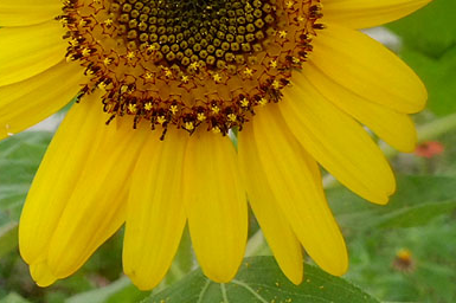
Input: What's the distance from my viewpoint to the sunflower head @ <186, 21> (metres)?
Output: roughly 0.284m
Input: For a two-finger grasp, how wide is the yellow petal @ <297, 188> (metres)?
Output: roughly 0.012m
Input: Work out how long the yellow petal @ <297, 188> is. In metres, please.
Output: roughly 0.043m
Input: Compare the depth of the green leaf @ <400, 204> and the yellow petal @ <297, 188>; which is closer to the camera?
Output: the yellow petal
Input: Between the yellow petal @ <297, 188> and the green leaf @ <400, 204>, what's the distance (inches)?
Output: roughly 3.1in
